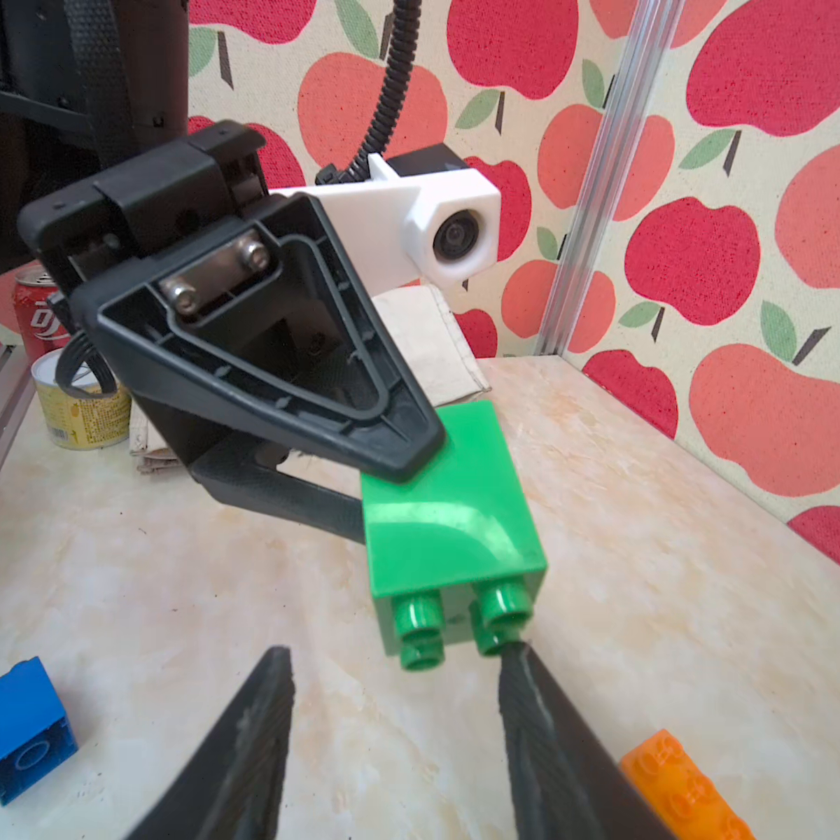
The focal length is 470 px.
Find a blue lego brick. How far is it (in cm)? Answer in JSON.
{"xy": [12, 710], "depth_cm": 22.0}
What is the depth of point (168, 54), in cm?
13.5
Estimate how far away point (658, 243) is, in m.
0.640
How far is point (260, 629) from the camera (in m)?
0.306
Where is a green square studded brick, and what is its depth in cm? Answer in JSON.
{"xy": [451, 535], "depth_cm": 9.0}
